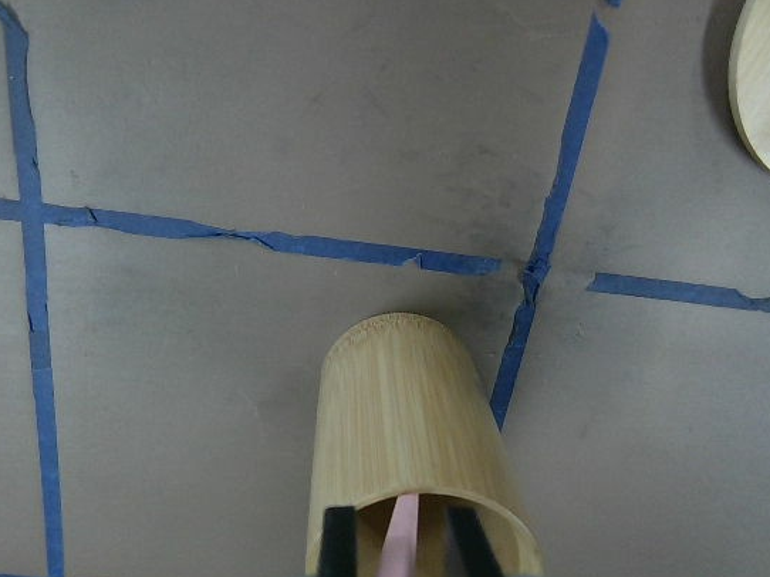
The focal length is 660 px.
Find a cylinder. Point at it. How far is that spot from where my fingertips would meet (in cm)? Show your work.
Where the fingertips would meet: at (400, 553), depth: about 16.0 cm
Cylinder: at (407, 425), depth: about 23.7 cm
Ahead = object depth - fingertip depth = 23.7 - 16.0 = 7.7 cm
Right of the fingertips: about 0.7 cm
Down from the fingertips: about -1.7 cm
Distance = sqrt(ahead^2 + right^2 + down^2) = sqrt(7.7^2 + 0.7^2 + (-1.7)^2) = 7.9 cm
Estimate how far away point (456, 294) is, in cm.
31.8
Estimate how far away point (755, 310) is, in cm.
32.3
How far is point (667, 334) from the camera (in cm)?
32.8
